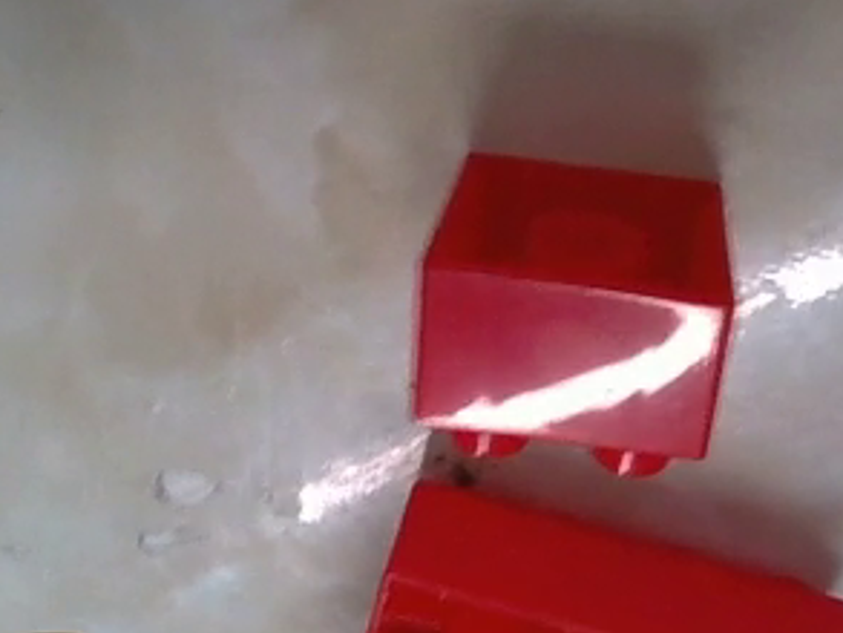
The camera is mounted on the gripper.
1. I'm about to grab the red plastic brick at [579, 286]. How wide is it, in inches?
That'd be about 1.2 in.
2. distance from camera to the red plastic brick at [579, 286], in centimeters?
11.1 cm from the camera.
